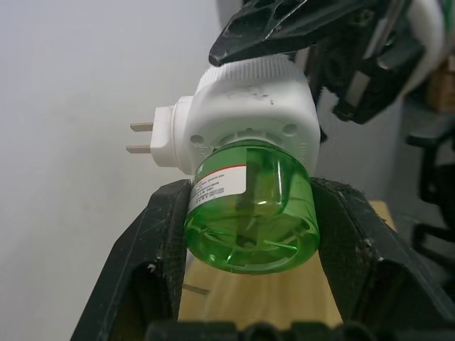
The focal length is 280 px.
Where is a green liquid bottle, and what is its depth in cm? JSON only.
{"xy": [249, 209], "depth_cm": 7.3}
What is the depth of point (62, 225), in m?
0.22
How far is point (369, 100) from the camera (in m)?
0.13
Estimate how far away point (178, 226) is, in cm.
7.6
